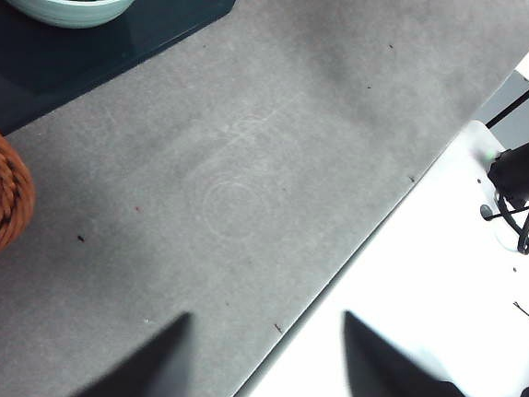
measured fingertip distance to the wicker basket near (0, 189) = 7.0in
